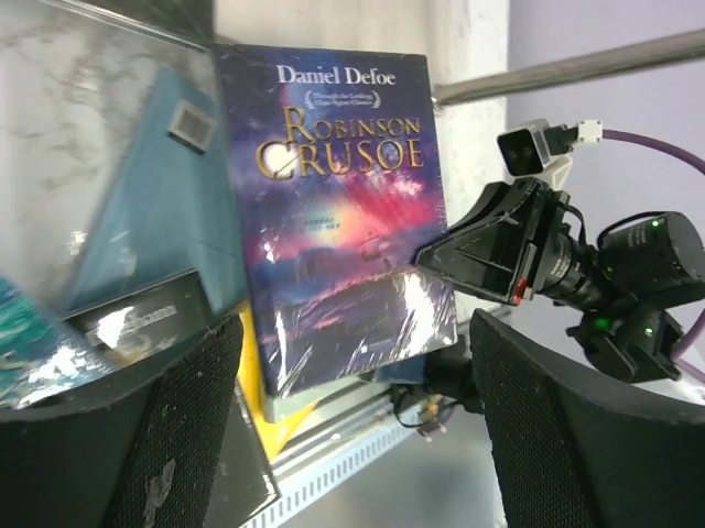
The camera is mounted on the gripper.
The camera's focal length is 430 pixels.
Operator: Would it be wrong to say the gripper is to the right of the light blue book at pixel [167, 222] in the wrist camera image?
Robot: No.
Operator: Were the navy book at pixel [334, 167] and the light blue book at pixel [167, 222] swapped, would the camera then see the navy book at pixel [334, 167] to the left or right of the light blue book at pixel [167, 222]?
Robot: Left.
